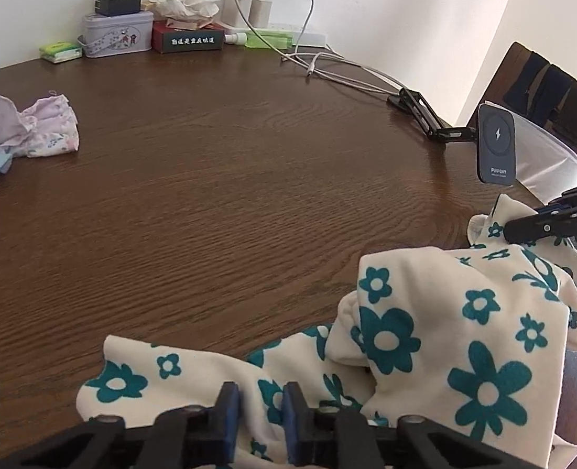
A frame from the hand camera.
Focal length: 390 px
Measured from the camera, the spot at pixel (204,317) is 21 centimeters away.
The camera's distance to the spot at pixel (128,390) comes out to 15 centimeters.
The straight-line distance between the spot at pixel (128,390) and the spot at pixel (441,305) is 13 centimeters.
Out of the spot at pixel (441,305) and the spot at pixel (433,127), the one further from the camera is the spot at pixel (433,127).
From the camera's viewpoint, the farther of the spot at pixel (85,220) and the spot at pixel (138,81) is the spot at pixel (138,81).
